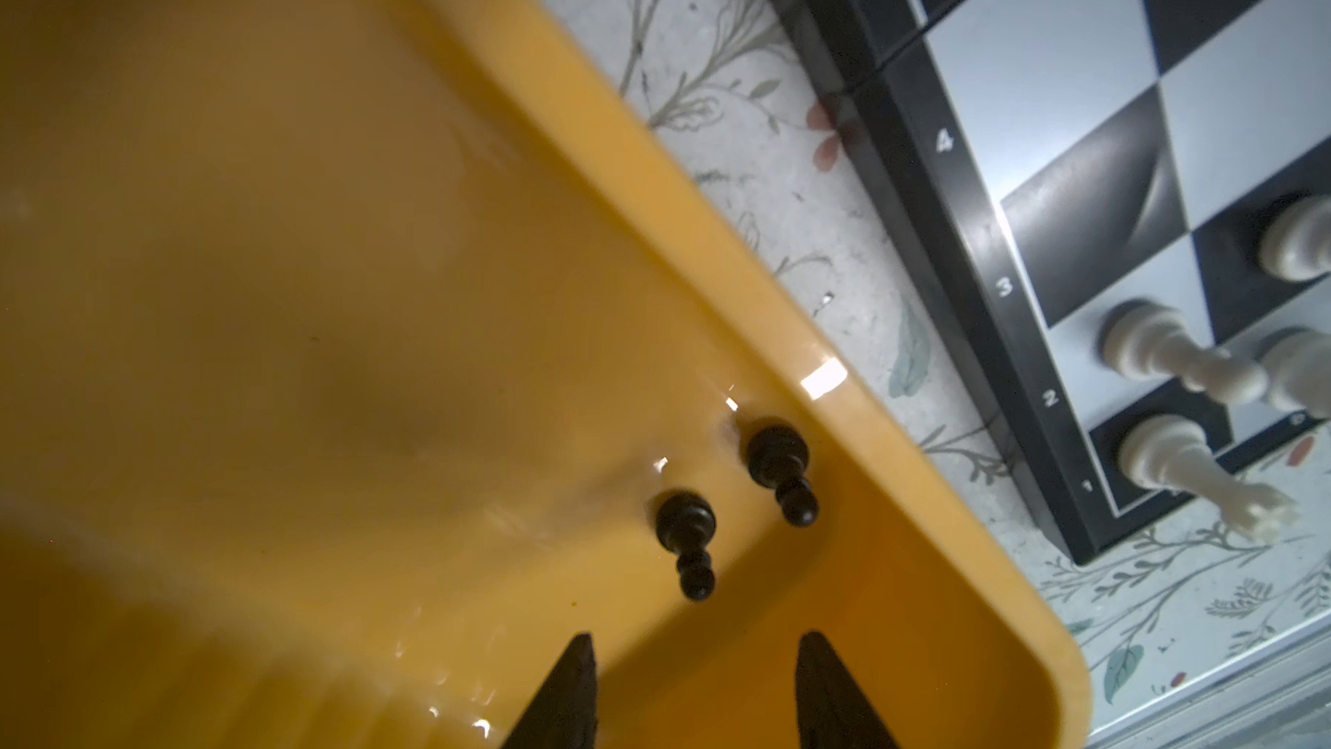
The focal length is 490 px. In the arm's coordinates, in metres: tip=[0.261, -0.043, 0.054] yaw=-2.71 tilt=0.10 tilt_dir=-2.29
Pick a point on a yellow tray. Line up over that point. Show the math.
Yellow tray: at (297, 320)
Going straight down, the gripper lands at: (682, 578)
Gap right in the picture ≈ -0.076 m
Gap up in the picture ≈ 0.055 m
Picture right, in the arm's axes = (cos(yaw), sin(yaw)) = (cos(-2.71), sin(-2.71)) = (-0.908, -0.418)
Picture up, in the arm's axes = (-sin(yaw), cos(yaw)) = (0.418, -0.908)
Move = gap right · picture right + gap up · picture up = -0.076 · (-0.908, -0.418) + 0.055 · (0.418, -0.908) = (0.092, -0.018) m
New position = tip + move = (0.261, -0.043) + (0.092, -0.018) = (0.353, -0.061) m
Length of the move = √(0.092² + (-0.018)²) = 0.094 m
Lined up already (within 0.02 m)? 0.094 ≥ 0.02, so no
